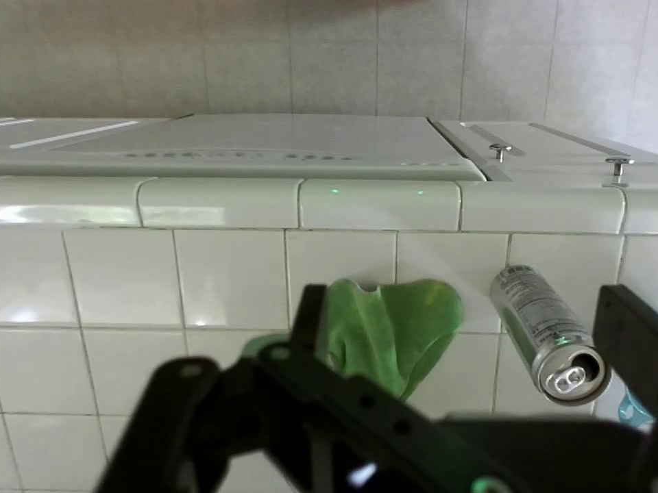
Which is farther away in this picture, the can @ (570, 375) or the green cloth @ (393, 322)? the green cloth
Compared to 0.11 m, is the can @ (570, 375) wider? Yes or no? no
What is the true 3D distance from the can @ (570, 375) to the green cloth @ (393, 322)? About 7.3 in, straight-line.
